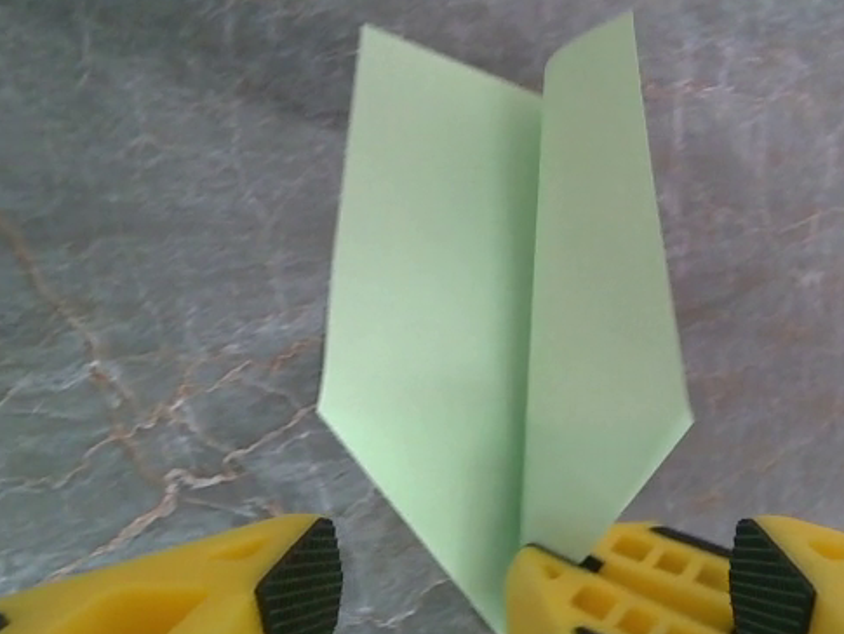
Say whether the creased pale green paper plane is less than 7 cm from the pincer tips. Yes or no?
No.
